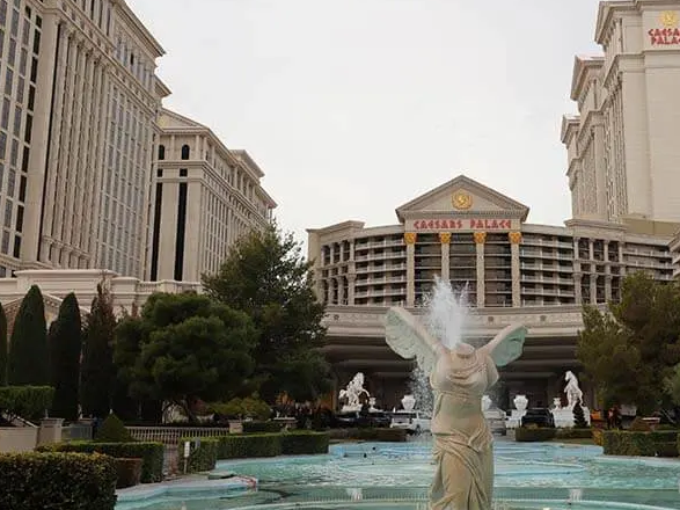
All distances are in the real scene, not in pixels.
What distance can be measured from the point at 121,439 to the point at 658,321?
27644 mm

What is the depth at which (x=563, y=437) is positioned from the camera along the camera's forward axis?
5239 cm

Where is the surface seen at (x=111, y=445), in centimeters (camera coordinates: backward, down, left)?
(-2412, 488, 587)

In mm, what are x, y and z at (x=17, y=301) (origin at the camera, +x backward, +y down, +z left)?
(-62920, 3096, 21862)

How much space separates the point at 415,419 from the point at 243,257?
25.9 metres

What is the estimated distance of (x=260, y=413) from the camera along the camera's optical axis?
4058 cm

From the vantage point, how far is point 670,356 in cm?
4337

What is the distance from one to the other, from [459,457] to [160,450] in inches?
675

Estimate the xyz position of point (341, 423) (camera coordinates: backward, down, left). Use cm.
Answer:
(-5910, 1073, -14)

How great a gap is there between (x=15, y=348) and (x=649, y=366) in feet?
93.4

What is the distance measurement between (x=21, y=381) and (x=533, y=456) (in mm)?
22658

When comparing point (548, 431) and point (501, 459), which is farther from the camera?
point (548, 431)

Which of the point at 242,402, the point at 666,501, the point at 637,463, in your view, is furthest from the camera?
the point at 242,402

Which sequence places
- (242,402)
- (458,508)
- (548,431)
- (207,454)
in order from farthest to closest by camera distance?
(548,431) > (242,402) > (207,454) > (458,508)

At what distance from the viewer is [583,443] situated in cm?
4861

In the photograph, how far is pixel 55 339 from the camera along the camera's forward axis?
121 ft

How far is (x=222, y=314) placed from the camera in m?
38.0

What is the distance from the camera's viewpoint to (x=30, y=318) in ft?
113

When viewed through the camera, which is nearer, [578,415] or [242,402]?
[242,402]

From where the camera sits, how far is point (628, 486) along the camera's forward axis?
2630 cm

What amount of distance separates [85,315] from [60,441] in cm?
2225

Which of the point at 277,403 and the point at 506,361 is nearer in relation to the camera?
the point at 506,361

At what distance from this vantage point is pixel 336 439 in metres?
52.9
